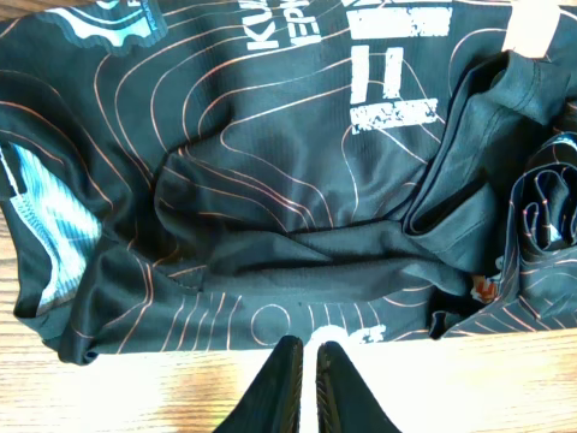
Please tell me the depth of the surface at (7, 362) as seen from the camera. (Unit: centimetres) 23.0 centimetres
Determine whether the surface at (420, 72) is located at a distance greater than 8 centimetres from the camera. Yep
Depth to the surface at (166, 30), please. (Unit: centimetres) 15.8 centimetres
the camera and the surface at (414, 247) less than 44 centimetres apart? Yep
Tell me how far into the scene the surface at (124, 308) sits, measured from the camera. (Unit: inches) 8.1 inches
